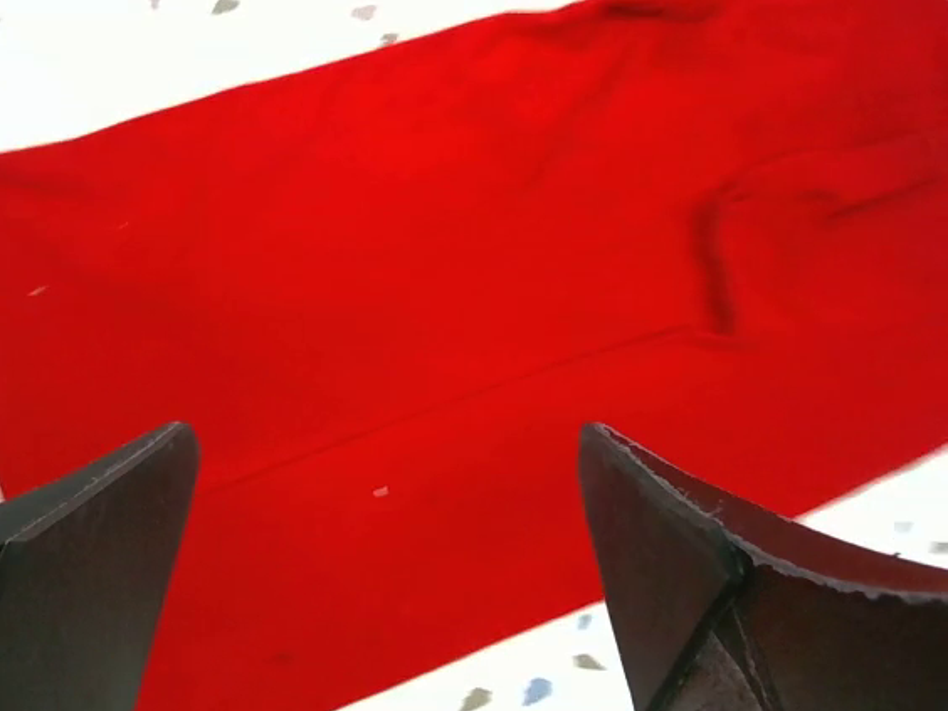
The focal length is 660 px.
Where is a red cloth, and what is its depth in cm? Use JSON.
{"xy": [647, 209], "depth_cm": 36.6}
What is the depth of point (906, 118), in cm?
38.4
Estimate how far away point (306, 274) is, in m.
0.35
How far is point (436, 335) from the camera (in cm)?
34.9
